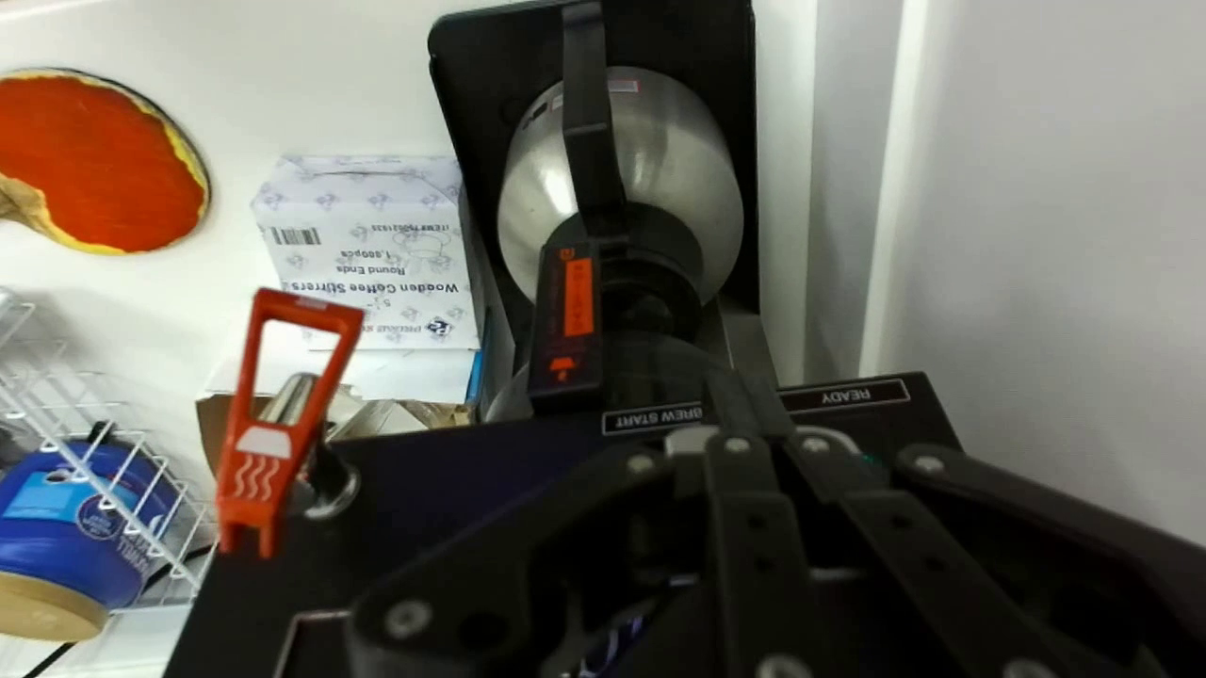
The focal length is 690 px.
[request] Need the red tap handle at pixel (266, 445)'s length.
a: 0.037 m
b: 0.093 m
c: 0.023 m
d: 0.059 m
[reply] d
